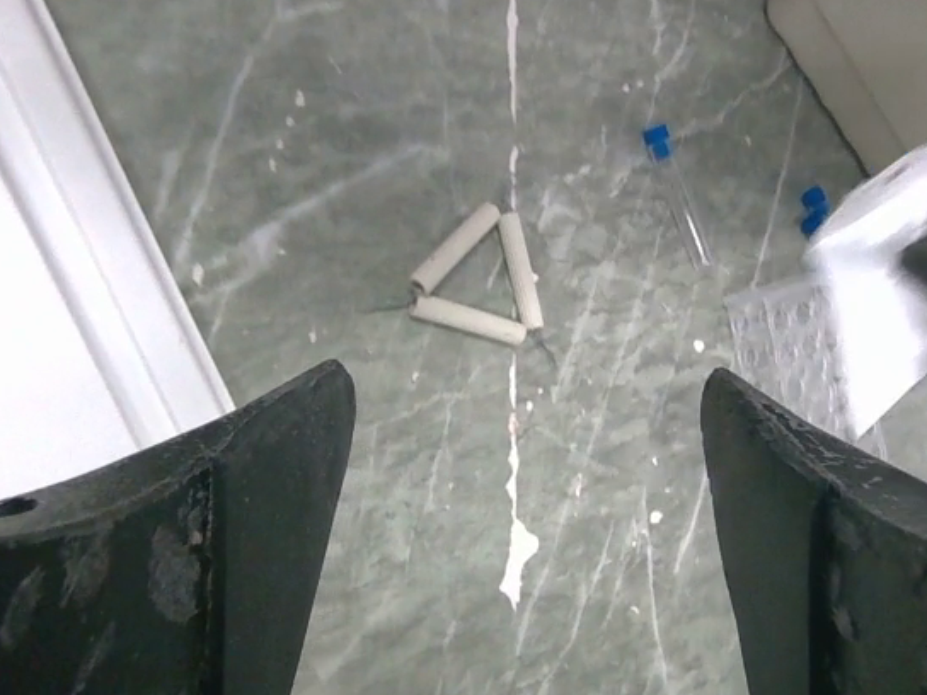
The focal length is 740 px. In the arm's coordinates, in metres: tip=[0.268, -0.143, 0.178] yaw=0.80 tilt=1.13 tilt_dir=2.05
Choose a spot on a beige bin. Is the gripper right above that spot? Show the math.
Beige bin: pixel (895, 48)
Spot straight below the gripper: (299, 386)
Error right in the image ≈ 0.292 m
Error up in the image ≈ 0.193 m
Image right, in the arm's axes = (cos(yaw), sin(yaw)) = (cos(0.80), sin(0.80)) = (0.697, 0.717)
Image up, in the arm's axes = (-sin(yaw), cos(yaw)) = (-0.717, 0.697)
Move = error right × image right + error up × image up = 0.292 × (0.697, 0.717) + 0.193 × (-0.717, 0.697) = (0.065, 0.344) m
Target = tip + move = (0.268, -0.143) + (0.065, 0.344) = (0.333, 0.201) m
Length of the move = √(0.065² + 0.344²) = 0.350 m
Lined up (within 0.02 m)? 0.350 ≥ 0.02, so no
